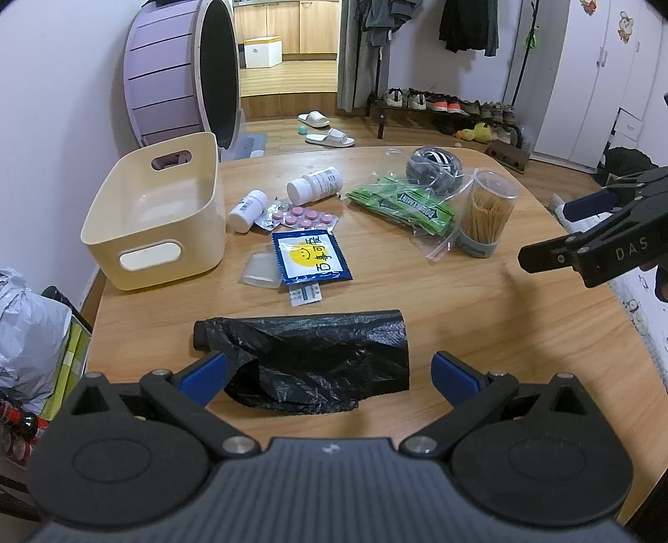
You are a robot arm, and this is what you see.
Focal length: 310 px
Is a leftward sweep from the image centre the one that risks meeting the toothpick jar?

no

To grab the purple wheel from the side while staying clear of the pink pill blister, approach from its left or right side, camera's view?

left

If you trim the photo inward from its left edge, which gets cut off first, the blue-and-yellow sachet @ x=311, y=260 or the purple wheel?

the purple wheel

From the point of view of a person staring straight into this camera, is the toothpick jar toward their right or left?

left

